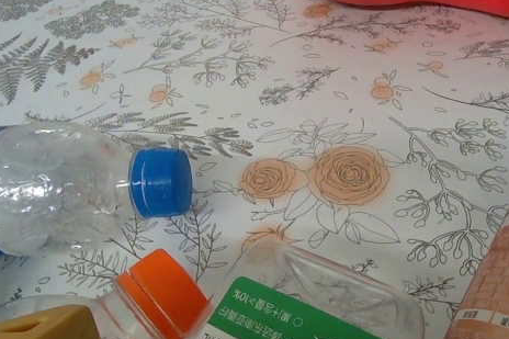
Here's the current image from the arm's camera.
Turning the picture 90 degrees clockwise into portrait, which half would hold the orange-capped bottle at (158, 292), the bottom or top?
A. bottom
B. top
B
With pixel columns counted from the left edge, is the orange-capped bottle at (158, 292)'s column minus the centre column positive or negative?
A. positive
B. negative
B
